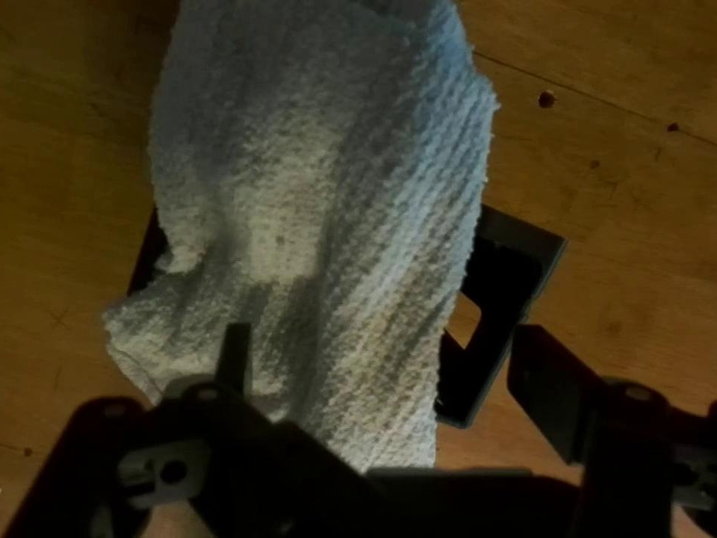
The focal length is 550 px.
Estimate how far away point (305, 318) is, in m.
0.174
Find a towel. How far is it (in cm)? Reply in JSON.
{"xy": [324, 98], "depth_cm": 15.0}
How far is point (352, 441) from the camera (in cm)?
16.7
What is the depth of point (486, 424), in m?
0.359
